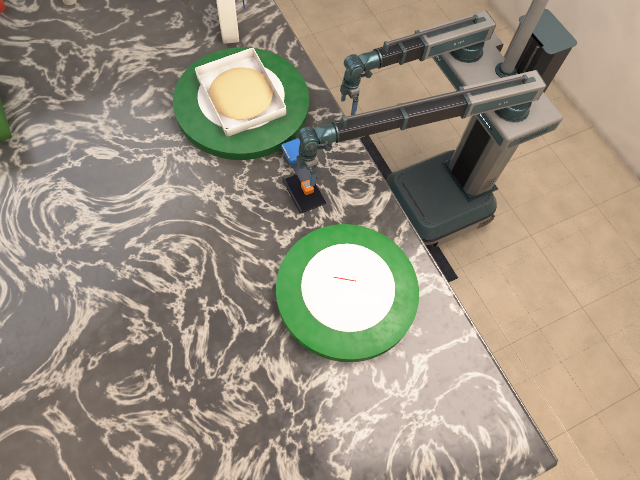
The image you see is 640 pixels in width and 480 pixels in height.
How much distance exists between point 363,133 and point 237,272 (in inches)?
27.96

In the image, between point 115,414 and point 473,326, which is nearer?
point 115,414

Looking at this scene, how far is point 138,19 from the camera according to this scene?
264.6cm

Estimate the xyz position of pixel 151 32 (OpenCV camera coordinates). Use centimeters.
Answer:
(-81.3, -100.1, 261.3)

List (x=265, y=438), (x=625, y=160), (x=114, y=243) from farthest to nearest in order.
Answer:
(x=625, y=160) → (x=114, y=243) → (x=265, y=438)

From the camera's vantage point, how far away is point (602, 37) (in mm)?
3313

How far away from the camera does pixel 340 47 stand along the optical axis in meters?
3.845

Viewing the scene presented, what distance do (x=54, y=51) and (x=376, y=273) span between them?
183.4 centimetres

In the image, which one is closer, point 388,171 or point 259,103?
point 259,103

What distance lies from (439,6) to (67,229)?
3.207m

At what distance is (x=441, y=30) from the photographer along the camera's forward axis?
7.021ft

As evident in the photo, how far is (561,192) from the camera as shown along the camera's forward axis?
339.8 centimetres

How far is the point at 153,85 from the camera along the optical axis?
2.472 metres

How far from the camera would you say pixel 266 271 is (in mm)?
2099

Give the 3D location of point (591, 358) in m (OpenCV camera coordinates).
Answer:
(1.472, 0.642, 2.937)

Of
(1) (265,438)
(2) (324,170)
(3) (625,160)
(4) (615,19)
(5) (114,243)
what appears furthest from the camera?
(3) (625,160)

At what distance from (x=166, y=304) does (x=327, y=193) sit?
78.3 centimetres

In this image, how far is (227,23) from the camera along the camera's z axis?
2.494 m

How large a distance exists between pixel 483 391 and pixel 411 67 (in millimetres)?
2552

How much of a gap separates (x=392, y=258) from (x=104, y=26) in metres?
1.798

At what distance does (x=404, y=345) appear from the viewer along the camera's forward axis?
199.6 centimetres

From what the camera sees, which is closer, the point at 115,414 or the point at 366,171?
the point at 115,414

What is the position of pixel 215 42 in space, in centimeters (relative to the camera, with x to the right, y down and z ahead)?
(-50.2, -94.9, 260.5)
